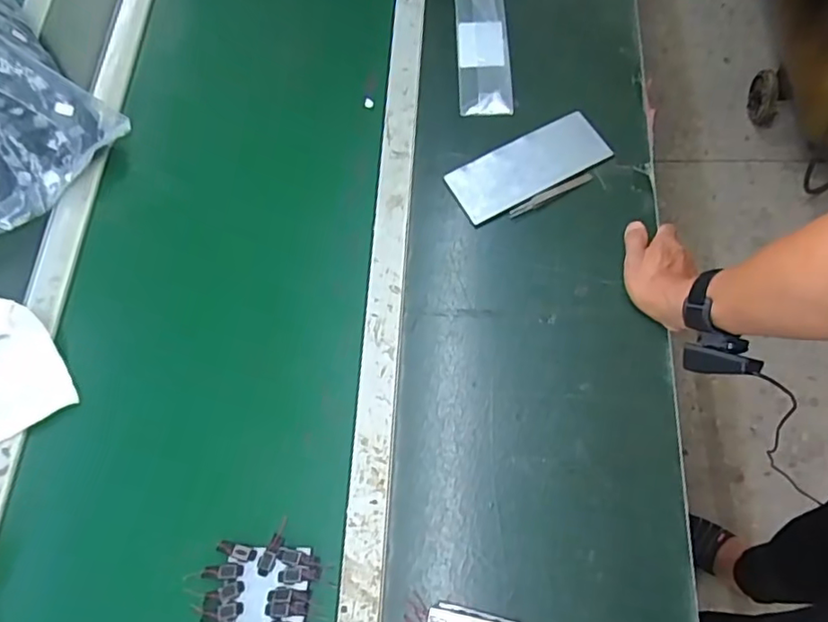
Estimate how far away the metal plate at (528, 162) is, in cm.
72.7
